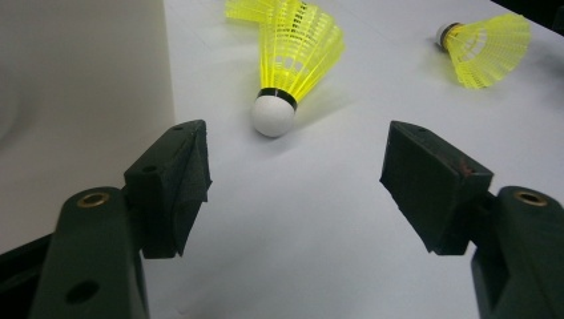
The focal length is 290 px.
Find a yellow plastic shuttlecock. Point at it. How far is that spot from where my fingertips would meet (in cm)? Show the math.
Where the fingertips would meet: at (294, 147), depth ≈ 10.8 cm
Yellow plastic shuttlecock: at (486, 44), depth ≈ 26.7 cm
Ahead = object depth - fingertip depth = 26.7 - 10.8 = 15.9 cm
Right of the fingertips ≈ 18.6 cm
Down from the fingertips ≈ -10.3 cm
Total distance = √(ahead² + right² + down²) = √(15.9² + 18.6² + (-10.3)²) = 26.5 cm
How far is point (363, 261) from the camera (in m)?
0.150
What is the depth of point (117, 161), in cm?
15.9
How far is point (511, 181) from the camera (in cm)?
20.9
